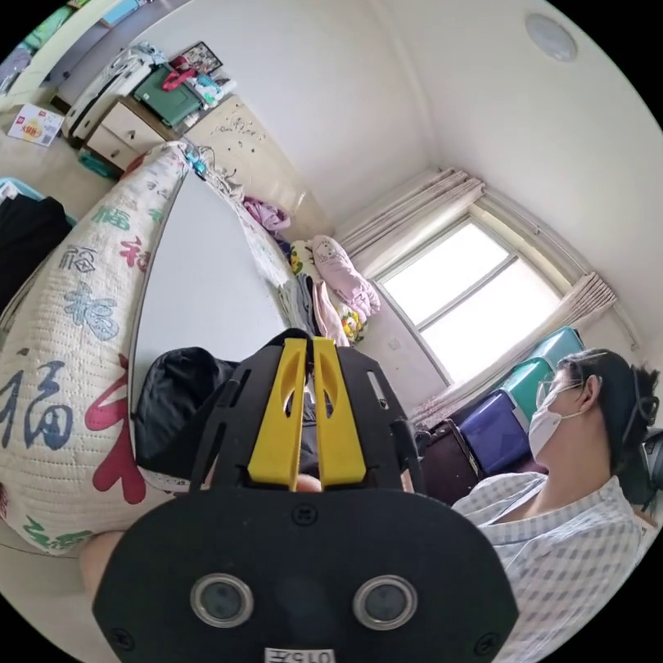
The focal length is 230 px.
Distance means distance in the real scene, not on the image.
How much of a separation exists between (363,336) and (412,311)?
0.630 metres

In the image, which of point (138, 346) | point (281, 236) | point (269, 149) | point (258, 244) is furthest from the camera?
point (281, 236)

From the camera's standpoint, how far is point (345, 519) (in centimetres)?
4.4

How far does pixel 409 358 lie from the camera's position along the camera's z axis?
7.054ft

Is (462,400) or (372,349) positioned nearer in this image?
(462,400)

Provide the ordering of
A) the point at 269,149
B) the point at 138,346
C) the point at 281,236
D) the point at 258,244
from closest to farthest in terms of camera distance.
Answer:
the point at 138,346
the point at 258,244
the point at 269,149
the point at 281,236

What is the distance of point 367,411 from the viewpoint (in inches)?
3.21

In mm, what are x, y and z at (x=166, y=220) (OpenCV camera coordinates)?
(-468, -324, 508)

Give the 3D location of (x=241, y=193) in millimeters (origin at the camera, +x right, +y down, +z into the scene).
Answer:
(-771, -1218, 1706)

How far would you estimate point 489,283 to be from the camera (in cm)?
219.2

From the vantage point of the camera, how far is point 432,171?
8.909 feet

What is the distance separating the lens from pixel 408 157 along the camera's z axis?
2538mm

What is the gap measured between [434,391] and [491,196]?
8.372 ft

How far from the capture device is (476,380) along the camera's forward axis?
5.364 feet

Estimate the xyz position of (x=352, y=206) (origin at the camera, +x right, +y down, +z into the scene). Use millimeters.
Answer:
(304, -1671, 2834)

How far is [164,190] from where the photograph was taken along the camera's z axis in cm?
63.2

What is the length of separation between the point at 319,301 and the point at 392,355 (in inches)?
52.92

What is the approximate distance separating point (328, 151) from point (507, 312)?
256.4 cm

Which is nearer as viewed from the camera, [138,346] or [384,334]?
[138,346]

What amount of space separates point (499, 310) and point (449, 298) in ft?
1.842

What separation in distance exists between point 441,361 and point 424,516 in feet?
7.629

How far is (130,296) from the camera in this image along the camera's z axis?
28.3 cm

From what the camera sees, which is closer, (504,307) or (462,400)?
(462,400)
